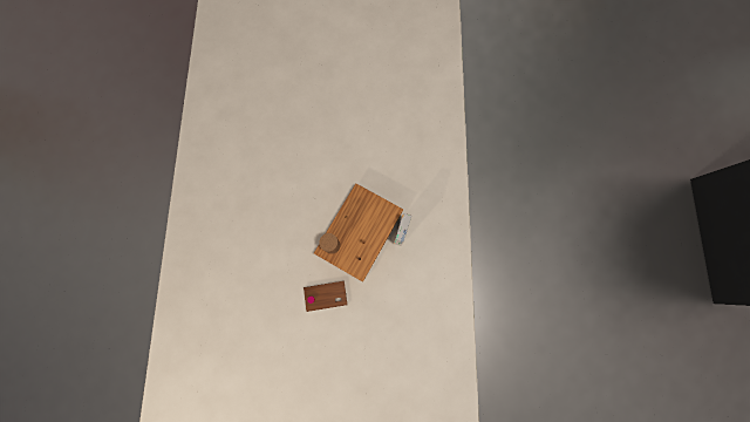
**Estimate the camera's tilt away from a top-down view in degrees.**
about 12 deg

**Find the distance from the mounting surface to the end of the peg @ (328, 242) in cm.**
about 5.2 cm

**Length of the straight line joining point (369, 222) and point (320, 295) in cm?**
about 16.9 cm

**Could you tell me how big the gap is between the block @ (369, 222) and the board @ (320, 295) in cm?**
about 1.6 cm

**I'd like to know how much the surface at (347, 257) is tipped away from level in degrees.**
about 0 deg

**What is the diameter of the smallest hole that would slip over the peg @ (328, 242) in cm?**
about 3.2 cm

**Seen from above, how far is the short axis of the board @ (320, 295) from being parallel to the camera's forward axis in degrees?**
about 9 deg

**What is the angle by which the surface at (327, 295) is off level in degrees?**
about 0 deg

